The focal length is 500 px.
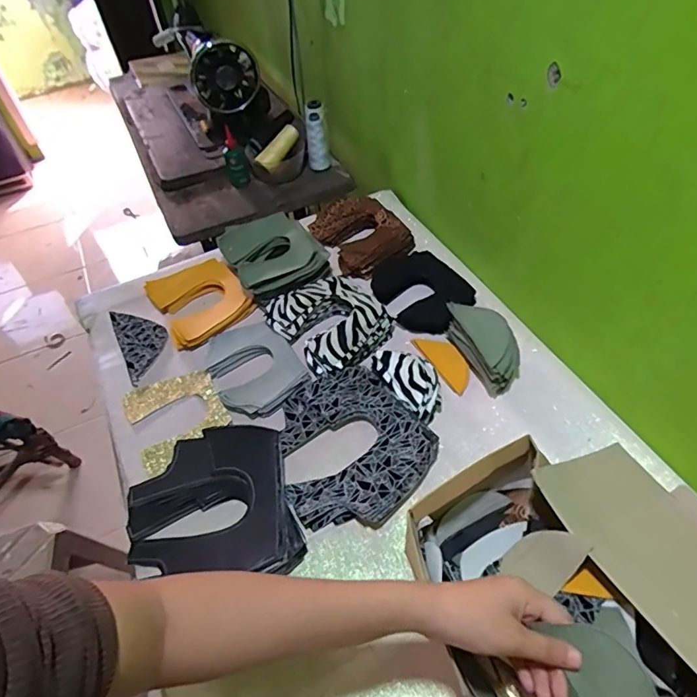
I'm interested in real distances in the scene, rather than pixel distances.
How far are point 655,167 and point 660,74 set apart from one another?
7.9 centimetres

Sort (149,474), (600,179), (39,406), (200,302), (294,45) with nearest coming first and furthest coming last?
(600,179) < (149,474) < (200,302) < (294,45) < (39,406)

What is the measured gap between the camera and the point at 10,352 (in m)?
1.766

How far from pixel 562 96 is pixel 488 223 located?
22.8cm

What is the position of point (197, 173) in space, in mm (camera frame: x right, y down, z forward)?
(-324, -374, 1064)

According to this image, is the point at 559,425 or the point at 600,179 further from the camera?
the point at 559,425

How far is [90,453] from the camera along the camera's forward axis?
63.26 inches

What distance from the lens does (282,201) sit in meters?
0.979

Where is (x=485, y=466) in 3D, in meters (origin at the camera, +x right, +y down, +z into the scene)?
(0.138, 0.119, 0.499)

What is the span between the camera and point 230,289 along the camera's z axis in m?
0.813

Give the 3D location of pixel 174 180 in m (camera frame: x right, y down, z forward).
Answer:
(-0.369, -0.357, 1.056)

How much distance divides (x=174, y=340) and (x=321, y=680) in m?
0.502

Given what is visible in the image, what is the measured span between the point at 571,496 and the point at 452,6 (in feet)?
2.008

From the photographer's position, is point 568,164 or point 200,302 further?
point 200,302

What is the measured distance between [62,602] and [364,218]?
2.451 feet

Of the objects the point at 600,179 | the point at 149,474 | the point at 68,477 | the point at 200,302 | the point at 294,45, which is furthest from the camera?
the point at 68,477

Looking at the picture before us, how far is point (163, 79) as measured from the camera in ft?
4.332

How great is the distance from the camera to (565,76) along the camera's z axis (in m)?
0.517

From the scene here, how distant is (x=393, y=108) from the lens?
2.889 ft

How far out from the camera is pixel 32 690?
24.1cm

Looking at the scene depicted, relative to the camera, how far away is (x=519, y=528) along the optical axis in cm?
52.5

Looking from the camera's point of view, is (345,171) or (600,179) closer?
(600,179)

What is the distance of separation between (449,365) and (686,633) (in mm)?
386
